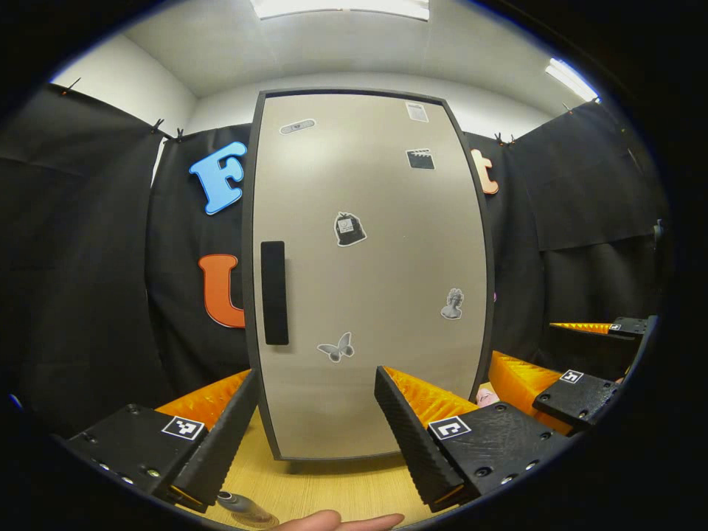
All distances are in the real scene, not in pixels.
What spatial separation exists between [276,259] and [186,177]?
32.69 inches

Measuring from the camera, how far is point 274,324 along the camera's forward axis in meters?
0.27

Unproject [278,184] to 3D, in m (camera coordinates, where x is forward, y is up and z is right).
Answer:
(0.292, 0.127, -0.101)

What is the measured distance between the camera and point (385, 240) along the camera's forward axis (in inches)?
12.05

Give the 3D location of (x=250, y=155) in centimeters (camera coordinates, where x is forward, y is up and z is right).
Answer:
(28.9, 18.6, -14.8)

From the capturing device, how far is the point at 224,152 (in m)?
0.76

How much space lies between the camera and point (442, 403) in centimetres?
9.3

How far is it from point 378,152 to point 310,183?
11.7cm

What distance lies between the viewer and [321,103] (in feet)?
1.01

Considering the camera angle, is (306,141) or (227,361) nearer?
(306,141)

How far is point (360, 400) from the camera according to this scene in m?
0.29

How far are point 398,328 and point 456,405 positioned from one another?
0.705ft

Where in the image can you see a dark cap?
(245, 507)

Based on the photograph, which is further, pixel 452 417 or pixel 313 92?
pixel 313 92

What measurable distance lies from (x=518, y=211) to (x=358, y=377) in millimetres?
960

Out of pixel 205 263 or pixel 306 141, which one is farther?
pixel 205 263

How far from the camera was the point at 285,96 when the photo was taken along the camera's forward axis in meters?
0.30

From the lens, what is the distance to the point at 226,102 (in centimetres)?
105.8

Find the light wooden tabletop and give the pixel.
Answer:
[326,487]
